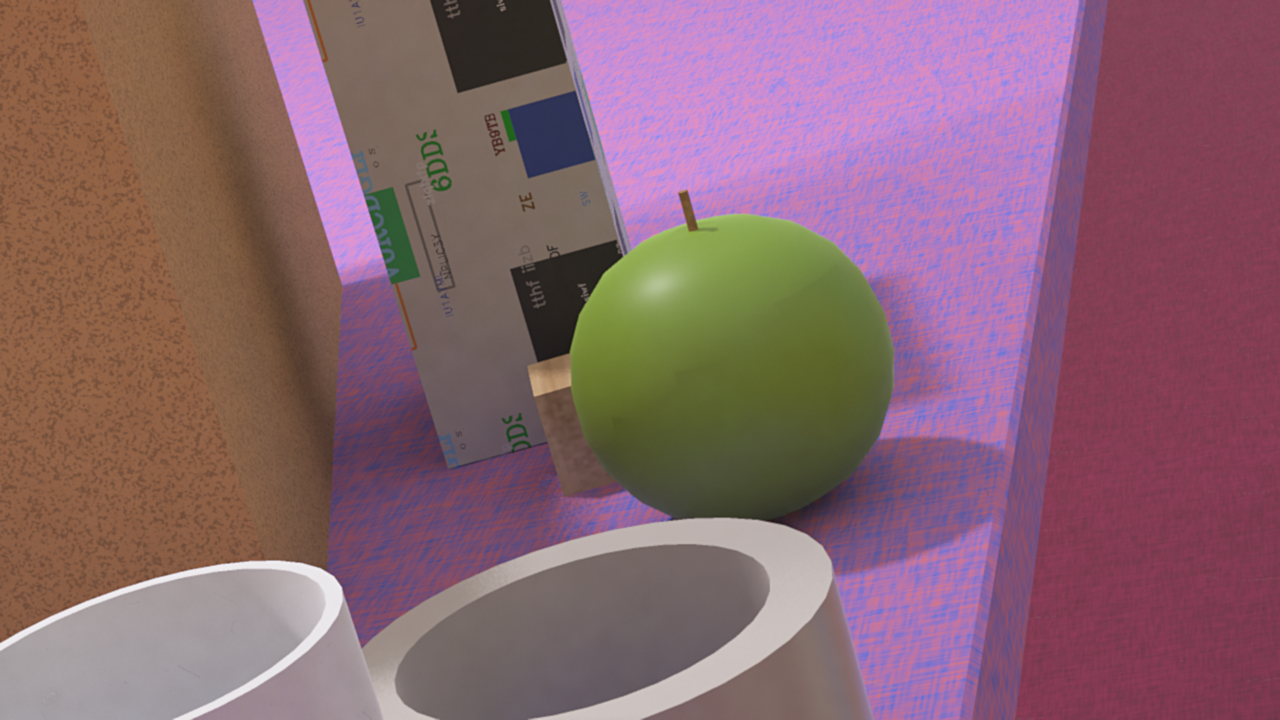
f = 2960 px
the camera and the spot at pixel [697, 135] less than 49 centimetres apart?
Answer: No
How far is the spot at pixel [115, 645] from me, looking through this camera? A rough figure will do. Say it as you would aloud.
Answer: Fifty-five centimetres
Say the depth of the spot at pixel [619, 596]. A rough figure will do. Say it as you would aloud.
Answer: Sixty-two centimetres
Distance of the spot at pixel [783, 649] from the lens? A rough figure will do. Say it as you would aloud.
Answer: Fifty-four centimetres
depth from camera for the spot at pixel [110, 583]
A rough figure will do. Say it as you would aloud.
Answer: Sixty-eight centimetres
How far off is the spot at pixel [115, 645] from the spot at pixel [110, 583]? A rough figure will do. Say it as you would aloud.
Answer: Thirteen centimetres
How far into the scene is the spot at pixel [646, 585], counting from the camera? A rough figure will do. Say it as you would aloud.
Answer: Sixty-one centimetres
